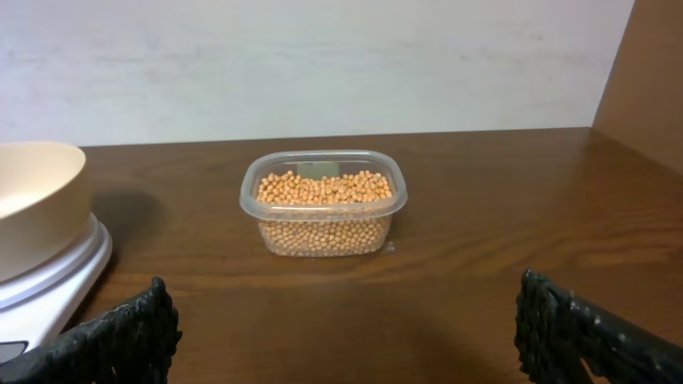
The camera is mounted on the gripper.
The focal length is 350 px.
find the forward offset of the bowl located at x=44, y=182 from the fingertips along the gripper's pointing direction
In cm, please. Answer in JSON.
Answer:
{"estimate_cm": 24.7}
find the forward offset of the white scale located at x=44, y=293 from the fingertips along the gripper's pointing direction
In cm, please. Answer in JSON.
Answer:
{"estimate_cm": 14.7}
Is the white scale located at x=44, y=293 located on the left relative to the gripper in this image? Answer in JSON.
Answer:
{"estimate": true}
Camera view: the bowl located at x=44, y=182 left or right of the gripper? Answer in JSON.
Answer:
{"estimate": "left"}
